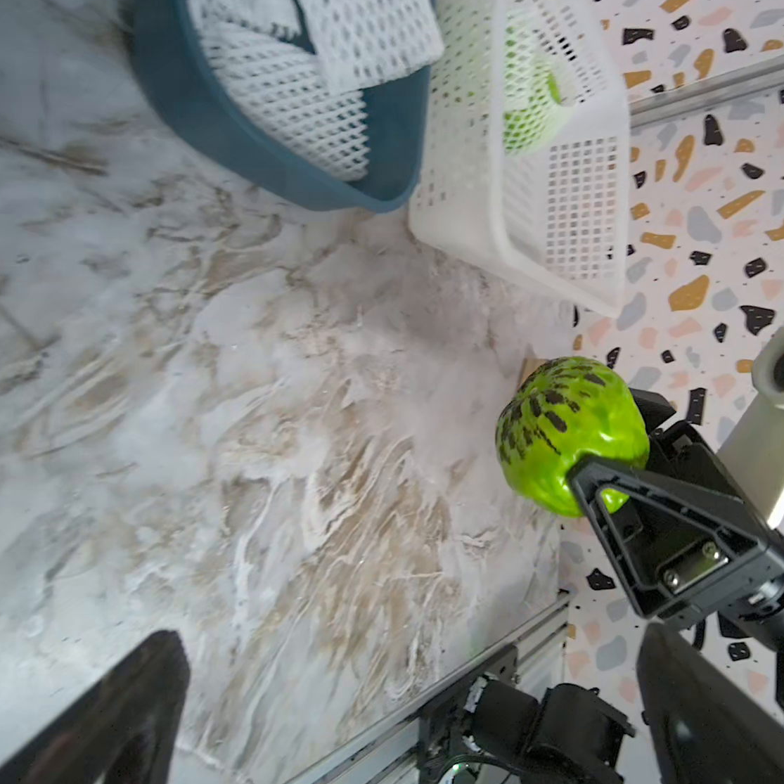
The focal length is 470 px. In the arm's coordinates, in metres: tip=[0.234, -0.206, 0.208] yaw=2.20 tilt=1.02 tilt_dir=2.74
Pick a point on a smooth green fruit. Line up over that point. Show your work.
Smooth green fruit: pixel (573, 414)
Spot straight below the gripper: (54, 504)
Error right in the picture ≈ 0.133 m
Error up in the picture ≈ 0.035 m
Picture right, in the arm's axes = (cos(yaw), sin(yaw)) = (cos(2.20), sin(2.20)) = (-0.589, 0.808)
Picture up, in the arm's axes = (-sin(yaw), cos(yaw)) = (-0.808, -0.589)
Move = error right * picture right + error up * picture up = 0.133 * (-0.589, 0.808) + 0.035 * (-0.808, -0.589) = (-0.107, 0.087) m
Target = tip + move = (0.234, -0.206) + (-0.107, 0.087) = (0.127, -0.119) m
Distance to move = sqrt((-0.107)^2 + 0.087^2) = 0.138 m
Lined up before the move (within 0.02 m)? 0.138 >= 0.02, so no
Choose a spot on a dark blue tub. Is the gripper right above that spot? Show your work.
Dark blue tub: pixel (179, 83)
Spot straight below the gripper: (54, 504)
Error right in the picture ≈ 0.033 m
Error up in the picture ≈ 0.171 m
Picture right, in the arm's axes = (cos(yaw), sin(yaw)) = (cos(2.20), sin(2.20)) = (-0.589, 0.808)
Picture up, in the arm's axes = (-sin(yaw), cos(yaw)) = (-0.808, -0.589)
Move = error right * picture right + error up * picture up = 0.033 * (-0.589, 0.808) + 0.171 * (-0.808, -0.589) = (-0.158, -0.074) m
Target = tip + move = (0.234, -0.206) + (-0.158, -0.074) = (0.076, -0.280) m
Distance to move = sqrt((-0.158)^2 + (-0.074)^2) = 0.174 m
Lined up (within 0.02 m)? 0.174 >= 0.02, so no
